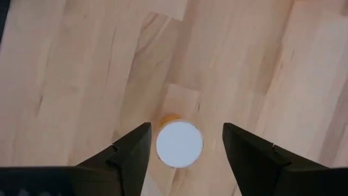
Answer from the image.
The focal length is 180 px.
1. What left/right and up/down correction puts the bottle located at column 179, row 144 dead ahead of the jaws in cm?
0.4 centimeters left / 4.1 centimeters down.
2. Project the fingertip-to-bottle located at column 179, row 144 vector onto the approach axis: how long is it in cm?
Approximately 4.4 centimeters.
